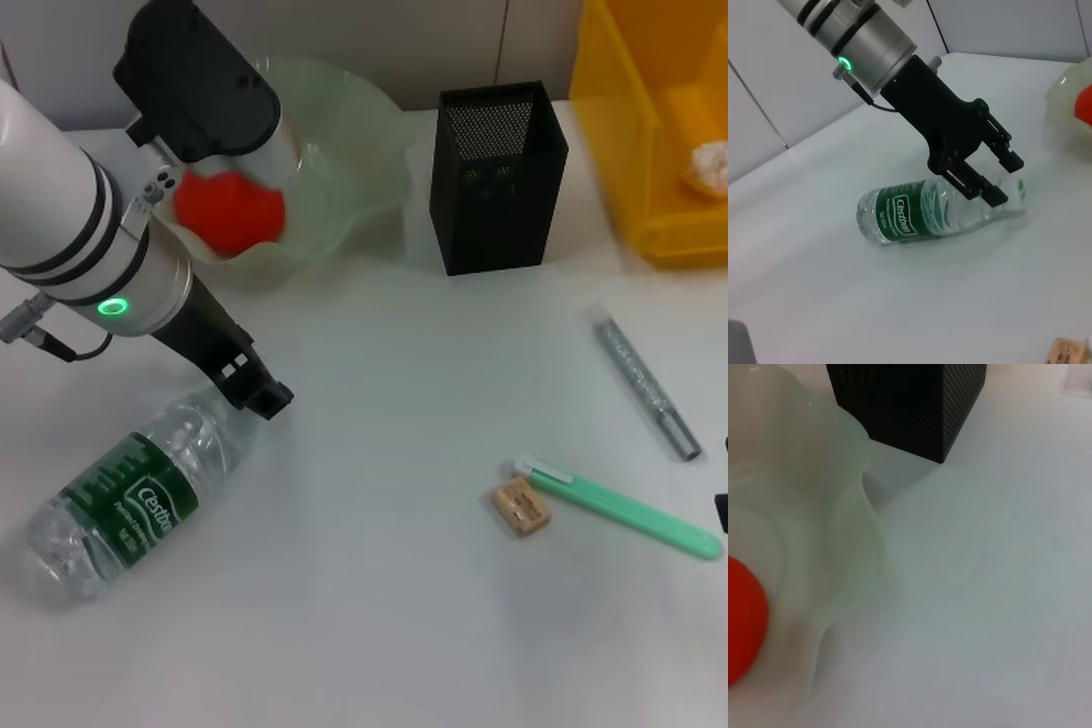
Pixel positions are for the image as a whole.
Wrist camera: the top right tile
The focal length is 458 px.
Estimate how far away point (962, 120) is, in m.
0.387
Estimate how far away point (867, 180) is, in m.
0.667
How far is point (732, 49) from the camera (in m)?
0.805
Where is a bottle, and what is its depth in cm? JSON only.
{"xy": [928, 216], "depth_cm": 45.0}
